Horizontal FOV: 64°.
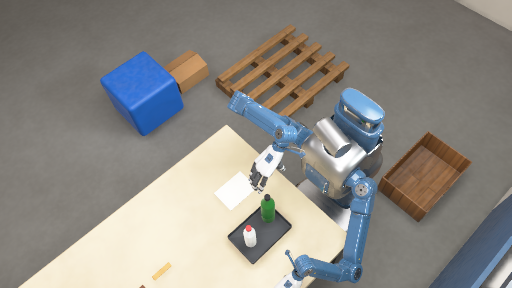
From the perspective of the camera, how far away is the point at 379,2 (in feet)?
15.08

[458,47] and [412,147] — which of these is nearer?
[412,147]

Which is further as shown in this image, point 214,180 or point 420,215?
point 420,215

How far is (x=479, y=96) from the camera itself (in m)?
3.88

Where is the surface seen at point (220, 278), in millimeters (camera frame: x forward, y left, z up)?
(2296, 198, -749)

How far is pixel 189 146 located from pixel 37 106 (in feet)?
5.34

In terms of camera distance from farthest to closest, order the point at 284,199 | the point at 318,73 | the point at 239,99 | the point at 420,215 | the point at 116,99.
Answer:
1. the point at 318,73
2. the point at 116,99
3. the point at 420,215
4. the point at 284,199
5. the point at 239,99

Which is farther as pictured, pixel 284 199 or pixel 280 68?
pixel 280 68

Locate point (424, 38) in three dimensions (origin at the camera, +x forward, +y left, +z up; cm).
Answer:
(429.0, -175.3, 109.8)

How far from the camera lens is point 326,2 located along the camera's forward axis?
4.63 m

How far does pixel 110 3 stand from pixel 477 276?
4.63 metres

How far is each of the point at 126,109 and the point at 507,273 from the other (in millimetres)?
2930

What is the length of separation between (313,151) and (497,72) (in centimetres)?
276.5

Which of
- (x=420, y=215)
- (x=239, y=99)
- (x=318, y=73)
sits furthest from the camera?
(x=318, y=73)

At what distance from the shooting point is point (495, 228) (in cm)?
208.0

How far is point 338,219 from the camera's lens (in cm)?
301.4

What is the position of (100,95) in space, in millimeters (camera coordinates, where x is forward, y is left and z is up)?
(4094, 1544, 482)

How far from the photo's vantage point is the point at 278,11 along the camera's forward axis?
459.6 centimetres

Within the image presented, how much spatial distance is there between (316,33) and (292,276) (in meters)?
3.03

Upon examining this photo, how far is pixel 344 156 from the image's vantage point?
2.24m

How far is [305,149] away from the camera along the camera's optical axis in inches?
92.28

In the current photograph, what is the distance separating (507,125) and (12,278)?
4.35m

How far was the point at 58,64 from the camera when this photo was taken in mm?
4334
